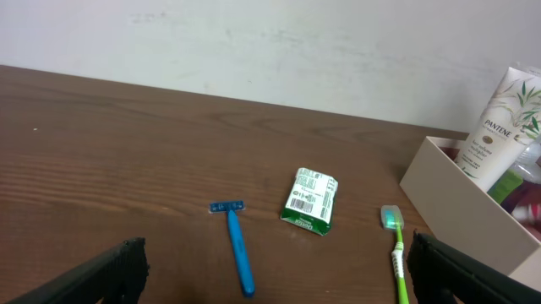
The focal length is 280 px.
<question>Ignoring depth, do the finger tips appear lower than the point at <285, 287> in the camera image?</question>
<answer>no</answer>
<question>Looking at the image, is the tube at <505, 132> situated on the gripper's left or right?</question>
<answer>right</answer>
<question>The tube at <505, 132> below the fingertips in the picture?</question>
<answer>no</answer>
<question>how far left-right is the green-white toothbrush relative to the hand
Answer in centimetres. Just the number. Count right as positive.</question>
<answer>15.5</answer>
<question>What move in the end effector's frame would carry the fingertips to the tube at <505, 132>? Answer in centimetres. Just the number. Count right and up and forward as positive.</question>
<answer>25.7, -4.0, 20.9</answer>
